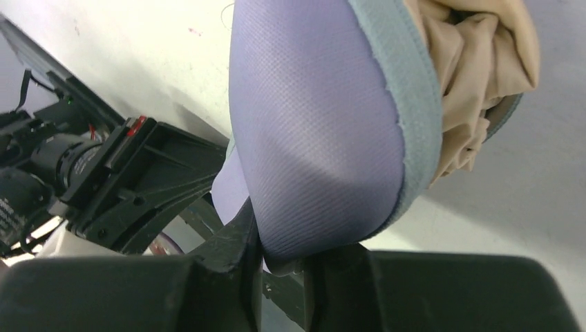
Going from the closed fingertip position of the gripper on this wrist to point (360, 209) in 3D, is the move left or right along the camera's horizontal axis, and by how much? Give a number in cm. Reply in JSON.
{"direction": "right", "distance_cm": 2.0}

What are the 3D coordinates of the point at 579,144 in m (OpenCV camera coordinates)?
(0.089, -0.006, 0.091)

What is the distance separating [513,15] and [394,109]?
5.2 cm

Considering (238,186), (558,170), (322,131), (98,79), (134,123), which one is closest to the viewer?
(322,131)

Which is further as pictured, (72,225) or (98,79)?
(98,79)

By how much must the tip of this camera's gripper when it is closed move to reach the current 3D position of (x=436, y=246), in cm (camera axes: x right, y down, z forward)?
(7.9, 2.4, 0.7)

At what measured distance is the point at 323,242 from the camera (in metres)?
0.080

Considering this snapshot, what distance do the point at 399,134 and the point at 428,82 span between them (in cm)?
1.2

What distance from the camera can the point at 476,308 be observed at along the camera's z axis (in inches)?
1.18

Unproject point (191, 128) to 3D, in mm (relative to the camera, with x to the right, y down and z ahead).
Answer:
(-90, -33, 274)

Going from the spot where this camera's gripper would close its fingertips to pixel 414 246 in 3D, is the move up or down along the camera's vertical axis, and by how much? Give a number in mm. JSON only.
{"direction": "down", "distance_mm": 27}

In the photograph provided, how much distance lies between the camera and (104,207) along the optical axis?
0.700ft

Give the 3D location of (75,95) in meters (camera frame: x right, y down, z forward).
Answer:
(-0.344, -0.112, 0.474)

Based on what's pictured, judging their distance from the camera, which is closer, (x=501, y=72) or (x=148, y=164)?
(x=501, y=72)

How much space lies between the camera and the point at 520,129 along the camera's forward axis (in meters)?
0.099

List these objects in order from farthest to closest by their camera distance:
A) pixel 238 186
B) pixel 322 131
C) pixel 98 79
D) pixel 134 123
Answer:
1. pixel 98 79
2. pixel 134 123
3. pixel 238 186
4. pixel 322 131

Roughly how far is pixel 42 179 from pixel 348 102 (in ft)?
1.024

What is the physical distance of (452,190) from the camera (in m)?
0.130

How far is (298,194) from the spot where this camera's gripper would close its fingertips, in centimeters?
7.7

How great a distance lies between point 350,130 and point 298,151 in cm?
1.3

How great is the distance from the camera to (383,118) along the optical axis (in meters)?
0.063

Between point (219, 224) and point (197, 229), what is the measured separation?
111 millimetres

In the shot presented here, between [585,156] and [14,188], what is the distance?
343mm

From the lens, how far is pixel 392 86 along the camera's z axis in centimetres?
6.1

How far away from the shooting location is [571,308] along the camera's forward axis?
12.4cm

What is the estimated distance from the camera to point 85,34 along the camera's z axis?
31.7 centimetres
